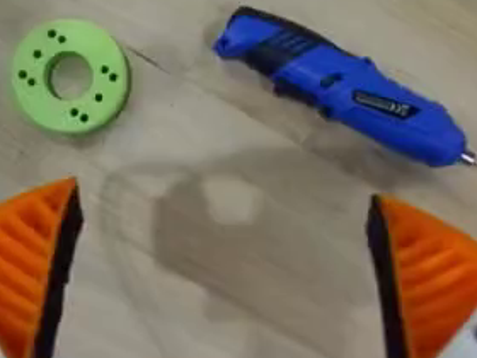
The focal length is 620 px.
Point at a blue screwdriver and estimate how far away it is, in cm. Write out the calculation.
Location: (324, 77)
Edge pixels: (341, 122), (370, 62)
Apparent size = sqrt((370 - 341)^2 + (122 - 62)^2) = 67 px
Real size: about 5.0 cm
Distance from the camera = focal length * real size / apparent size = 620 * 5.0 / 67 = 46.3 cm
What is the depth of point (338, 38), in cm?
50.2
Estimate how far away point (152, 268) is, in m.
0.498
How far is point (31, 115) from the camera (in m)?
0.477
